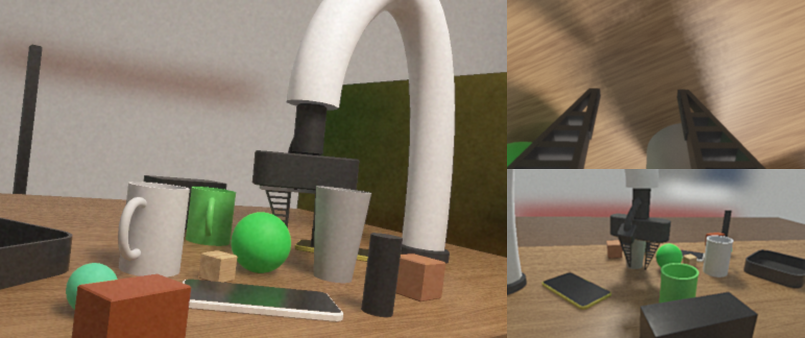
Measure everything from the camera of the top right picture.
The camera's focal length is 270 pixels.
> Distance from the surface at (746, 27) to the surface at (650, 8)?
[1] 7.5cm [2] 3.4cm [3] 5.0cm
[3] 5.0cm
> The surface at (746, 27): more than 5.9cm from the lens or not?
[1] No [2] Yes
[2] Yes
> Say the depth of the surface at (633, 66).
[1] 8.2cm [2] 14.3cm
[2] 14.3cm
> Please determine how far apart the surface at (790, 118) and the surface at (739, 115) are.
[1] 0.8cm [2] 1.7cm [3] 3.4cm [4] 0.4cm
[3] 3.4cm
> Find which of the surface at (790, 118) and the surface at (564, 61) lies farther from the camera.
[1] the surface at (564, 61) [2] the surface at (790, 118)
[2] the surface at (790, 118)
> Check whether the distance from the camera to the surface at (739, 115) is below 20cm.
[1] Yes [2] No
[1] Yes
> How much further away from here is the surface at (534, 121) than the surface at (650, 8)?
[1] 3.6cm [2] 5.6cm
[1] 3.6cm
